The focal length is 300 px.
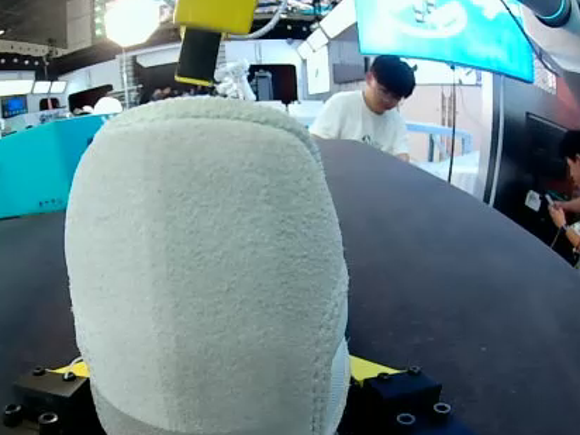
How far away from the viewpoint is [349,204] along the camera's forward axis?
0.380 metres

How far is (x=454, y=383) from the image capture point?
0.125 metres

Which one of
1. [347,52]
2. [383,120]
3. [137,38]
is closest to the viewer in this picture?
[383,120]

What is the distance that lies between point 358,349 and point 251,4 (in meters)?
0.203

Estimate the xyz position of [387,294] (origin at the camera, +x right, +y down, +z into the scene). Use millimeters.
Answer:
(72, 53, 201)

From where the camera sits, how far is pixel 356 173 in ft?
1.774

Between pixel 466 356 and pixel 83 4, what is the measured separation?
25.797 feet

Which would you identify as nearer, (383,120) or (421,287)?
(421,287)

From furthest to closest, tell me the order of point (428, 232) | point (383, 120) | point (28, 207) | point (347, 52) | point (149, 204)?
point (347, 52) → point (383, 120) → point (28, 207) → point (428, 232) → point (149, 204)

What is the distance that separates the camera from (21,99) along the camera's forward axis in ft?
14.516

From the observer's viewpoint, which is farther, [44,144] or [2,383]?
[44,144]

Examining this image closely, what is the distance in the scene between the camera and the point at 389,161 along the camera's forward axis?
0.682 meters

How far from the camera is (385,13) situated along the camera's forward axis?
130.3 centimetres

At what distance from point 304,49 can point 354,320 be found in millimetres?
7014

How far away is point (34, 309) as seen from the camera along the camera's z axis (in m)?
0.153

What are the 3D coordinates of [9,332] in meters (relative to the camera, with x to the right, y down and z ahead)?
(-0.189, 0.078, 0.124)

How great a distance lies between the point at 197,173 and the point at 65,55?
26.117ft

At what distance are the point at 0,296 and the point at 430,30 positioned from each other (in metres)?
1.848

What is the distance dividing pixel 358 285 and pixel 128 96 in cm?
600.3

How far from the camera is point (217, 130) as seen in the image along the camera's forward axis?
52 millimetres

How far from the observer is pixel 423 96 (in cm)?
356.9

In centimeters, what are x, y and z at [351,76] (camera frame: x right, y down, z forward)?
(130.2, -273.6, 532.0)

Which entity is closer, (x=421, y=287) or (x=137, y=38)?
(x=421, y=287)
